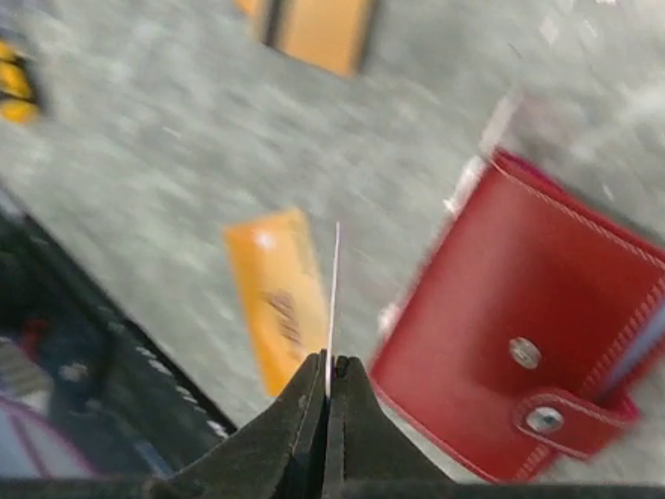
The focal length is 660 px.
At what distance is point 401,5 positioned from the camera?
237 millimetres

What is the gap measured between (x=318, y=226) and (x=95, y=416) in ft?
0.781

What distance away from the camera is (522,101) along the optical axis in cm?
21.6

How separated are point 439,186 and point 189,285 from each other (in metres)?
0.160

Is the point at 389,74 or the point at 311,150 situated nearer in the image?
the point at 389,74

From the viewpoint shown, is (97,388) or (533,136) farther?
(97,388)

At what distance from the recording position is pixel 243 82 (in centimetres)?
29.2

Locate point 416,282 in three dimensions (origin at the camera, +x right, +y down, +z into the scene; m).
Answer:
(0.031, 0.012, 0.236)

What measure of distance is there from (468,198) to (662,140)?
0.060 meters

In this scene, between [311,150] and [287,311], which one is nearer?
[311,150]

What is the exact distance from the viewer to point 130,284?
379 mm

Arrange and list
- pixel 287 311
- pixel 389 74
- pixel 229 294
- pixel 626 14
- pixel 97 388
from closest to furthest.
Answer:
pixel 626 14, pixel 389 74, pixel 287 311, pixel 229 294, pixel 97 388

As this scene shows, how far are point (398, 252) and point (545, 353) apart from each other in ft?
0.239

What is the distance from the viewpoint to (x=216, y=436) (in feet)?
1.160

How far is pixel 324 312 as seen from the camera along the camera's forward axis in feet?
0.946

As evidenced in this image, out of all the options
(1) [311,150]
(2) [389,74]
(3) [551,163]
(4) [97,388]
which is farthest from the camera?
(4) [97,388]

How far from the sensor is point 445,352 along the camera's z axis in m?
0.231

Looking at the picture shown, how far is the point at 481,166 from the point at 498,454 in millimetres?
102

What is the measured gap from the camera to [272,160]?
0.290 metres

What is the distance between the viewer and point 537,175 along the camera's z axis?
20.8 centimetres

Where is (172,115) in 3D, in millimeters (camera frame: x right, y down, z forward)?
(-78, -65, 326)

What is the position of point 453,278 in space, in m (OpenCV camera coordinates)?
(0.041, 0.010, 0.223)

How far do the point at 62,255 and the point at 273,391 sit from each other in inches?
7.24
